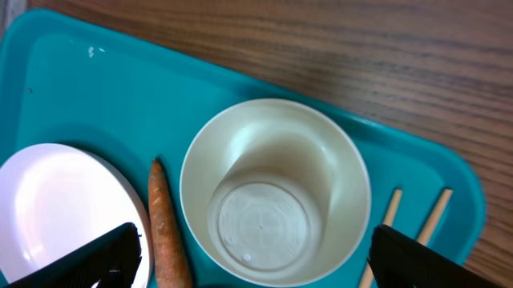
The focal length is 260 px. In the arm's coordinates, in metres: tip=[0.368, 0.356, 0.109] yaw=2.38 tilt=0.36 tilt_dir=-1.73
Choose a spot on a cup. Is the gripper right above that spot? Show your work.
Cup: pixel (275, 187)
Spot straight below the gripper: (265, 212)
Gap right in the image ≈ 0.005 m
Gap up in the image ≈ 0.013 m
Image right, in the arm's axes = (cos(yaw), sin(yaw)) = (cos(2.38), sin(2.38)) = (-0.724, 0.690)
Image up, in the arm's axes = (-sin(yaw), cos(yaw)) = (-0.690, -0.724)
Move = gap right * image right + gap up * image up = 0.005 * (-0.724, 0.690) + 0.013 * (-0.690, -0.724) = (-0.013, -0.006) m
Goal = tip + move = (0.368, 0.356) + (-0.013, -0.006) = (0.355, 0.350) m
Length of the move = sqrt((-0.013)^2 + (-0.006)^2) = 0.014 m
Lined up (within 0.02 m)? 0.014 < 0.02, so yes
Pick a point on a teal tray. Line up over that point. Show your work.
Teal tray: pixel (106, 94)
Spot straight below the gripper: (265, 212)
Gap right in the image ≈ -0.162 m
Gap up in the image ≈ 0.060 m
Image right, in the arm's axes = (cos(yaw), sin(yaw)) = (cos(2.38), sin(2.38)) = (-0.724, 0.690)
Image up, in the arm's axes = (-sin(yaw), cos(yaw)) = (-0.690, -0.724)
Move = gap right * image right + gap up * image up = -0.162 * (-0.724, 0.690) + 0.060 * (-0.690, -0.724) = (0.076, -0.155) m
Goal = tip + move = (0.368, 0.356) + (0.076, -0.155) = (0.444, 0.201) m
Length of the move = sqrt(0.076^2 + (-0.155)^2) = 0.173 m
Lined up already (within 0.02 m)? 0.173 >= 0.02, so no
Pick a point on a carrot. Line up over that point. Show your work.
Carrot: pixel (171, 267)
Spot straight below the gripper: (265, 212)
Gap right in the image ≈ -0.088 m
Gap up in the image ≈ -0.081 m
Image right, in the arm's axes = (cos(yaw), sin(yaw)) = (cos(2.38), sin(2.38)) = (-0.724, 0.690)
Image up, in the arm's axes = (-sin(yaw), cos(yaw)) = (-0.690, -0.724)
Move = gap right * image right + gap up * image up = -0.088 * (-0.724, 0.690) + (-0.081) * (-0.690, -0.724) = (0.120, -0.002) m
Goal = tip + move = (0.368, 0.356) + (0.120, -0.002) = (0.488, 0.354) m
Length of the move = sqrt(0.120^2 + (-0.002)^2) = 0.120 m
Lined up already (within 0.02 m)? 0.120 >= 0.02, so no
